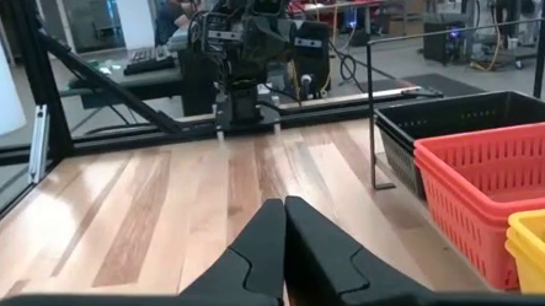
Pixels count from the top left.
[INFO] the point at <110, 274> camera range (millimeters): 392
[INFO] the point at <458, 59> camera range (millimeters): 4542
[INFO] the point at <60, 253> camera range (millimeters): 437
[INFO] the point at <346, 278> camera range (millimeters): 64
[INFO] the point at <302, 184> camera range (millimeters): 523
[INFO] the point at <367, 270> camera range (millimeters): 66
